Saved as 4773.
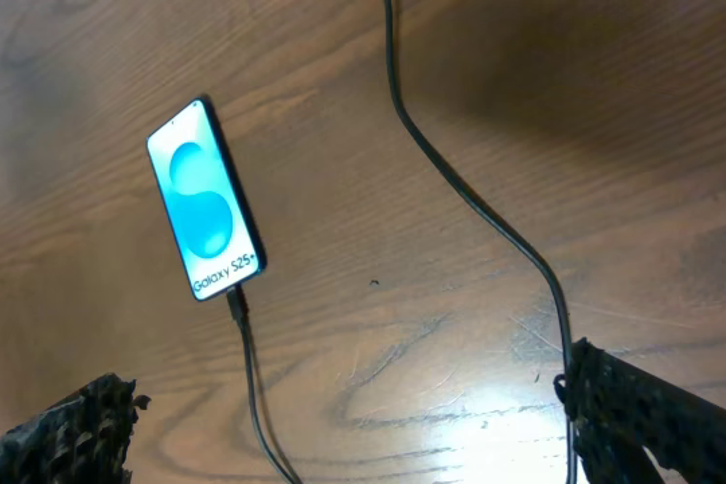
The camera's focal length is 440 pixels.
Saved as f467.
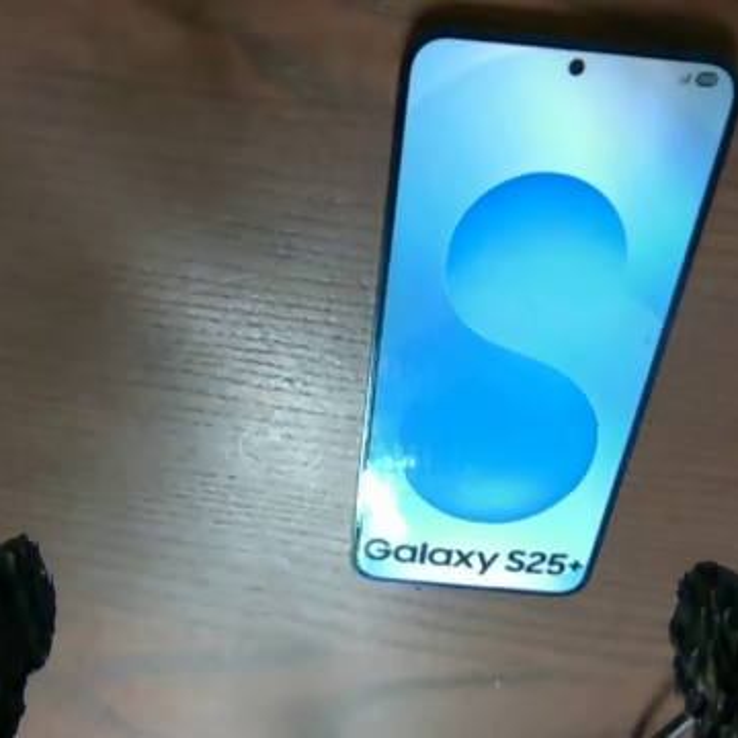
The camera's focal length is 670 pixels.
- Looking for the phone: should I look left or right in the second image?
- right
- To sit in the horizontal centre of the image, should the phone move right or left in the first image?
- right
